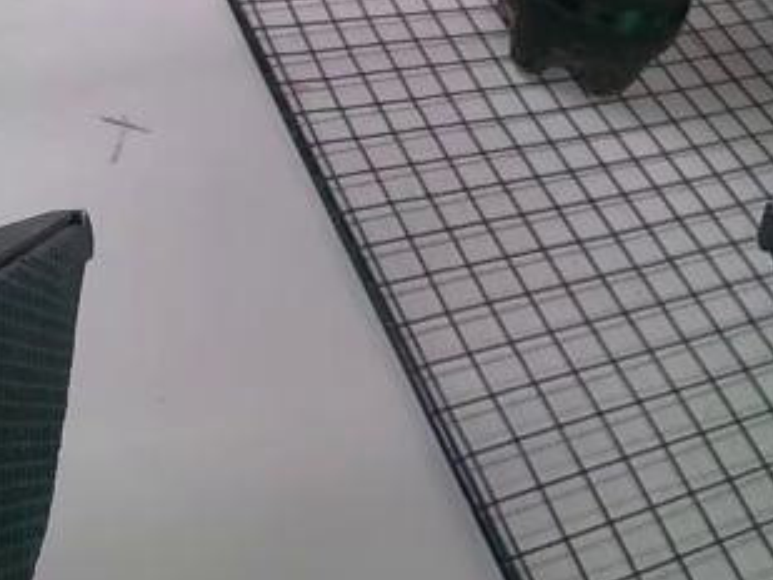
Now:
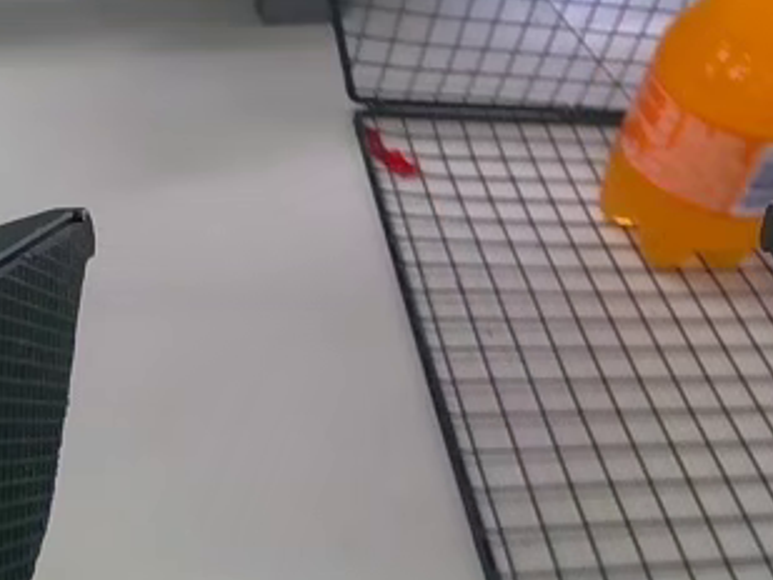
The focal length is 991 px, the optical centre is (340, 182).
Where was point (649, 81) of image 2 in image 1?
out of view
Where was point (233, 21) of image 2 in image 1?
out of view
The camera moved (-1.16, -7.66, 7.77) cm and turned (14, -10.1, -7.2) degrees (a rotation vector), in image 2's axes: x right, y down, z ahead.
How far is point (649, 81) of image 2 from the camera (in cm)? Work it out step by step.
In image 1: out of view, so can't triangulate
Estimated depth ~ 33.2 cm
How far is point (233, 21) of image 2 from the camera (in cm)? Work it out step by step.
In image 1: out of view, so can't triangulate
Estimated depth ~ 43.6 cm
